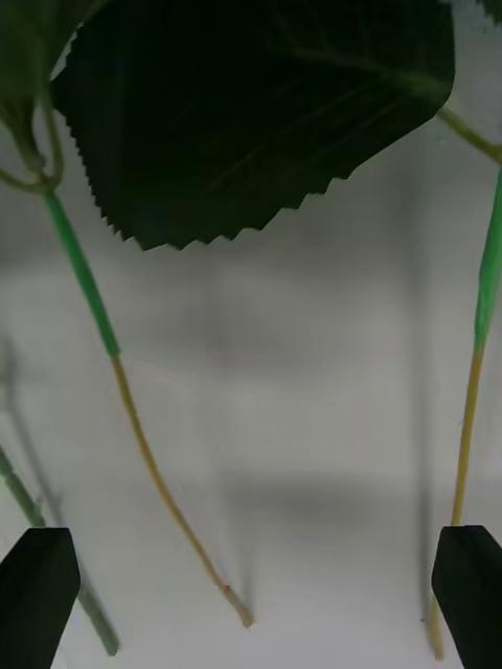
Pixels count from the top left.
1. Would you say the surface at column 424, row 331 sits under 7 cm away from the camera?
no
2. Guess how far the surface at column 264, row 401 is from the lens.
14.9 cm
3. In this picture, how far from the camera is the surface at column 190, row 595?
19.9 cm
4. depth of the surface at column 436, row 90
9.5 cm
